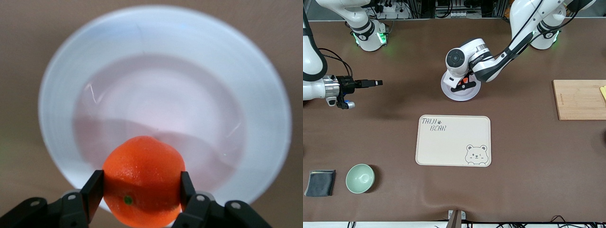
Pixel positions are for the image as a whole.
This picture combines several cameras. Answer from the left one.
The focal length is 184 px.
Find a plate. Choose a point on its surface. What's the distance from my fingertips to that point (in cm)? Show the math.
Where the fingertips would meet: pixel (141, 185), depth ~ 16.4 cm
Plate: pixel (165, 29), depth ~ 14.0 cm
Ahead = object depth - fingertip depth = 14.0 - 16.4 = -2.4 cm
Right of the fingertips ~ 2.0 cm
Down from the fingertips ~ -12.9 cm
Distance = sqrt(ahead**2 + right**2 + down**2) = sqrt((-2.4)**2 + 2.0**2 + (-12.9)**2) = 13.3 cm
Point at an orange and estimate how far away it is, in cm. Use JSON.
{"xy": [144, 181], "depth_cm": 13.4}
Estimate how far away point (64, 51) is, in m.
0.161
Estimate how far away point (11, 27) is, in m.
0.171
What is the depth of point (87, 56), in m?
0.155
